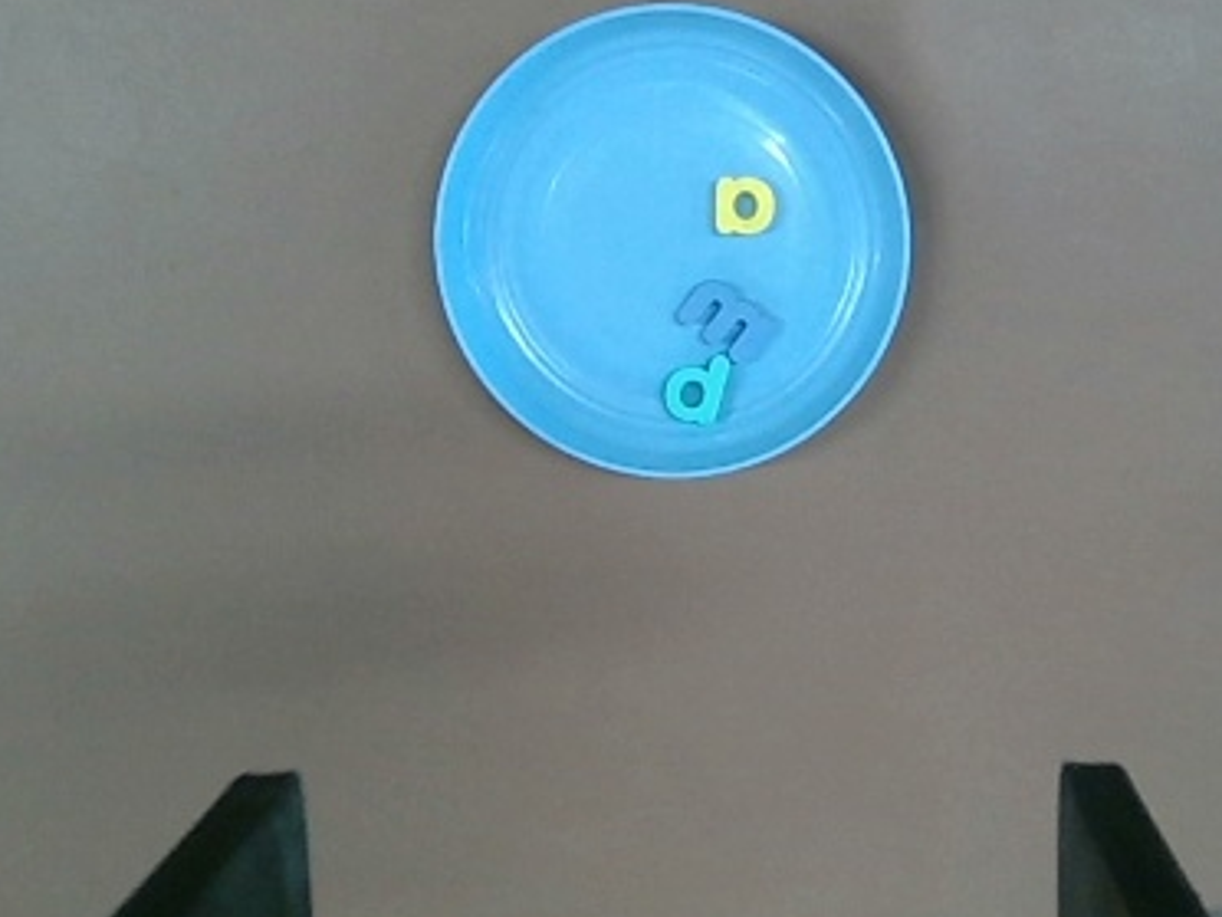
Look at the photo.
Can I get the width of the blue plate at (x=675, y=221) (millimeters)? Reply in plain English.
That'd be about 197 mm.
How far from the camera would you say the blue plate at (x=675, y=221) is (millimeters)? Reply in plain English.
546 mm from the camera.
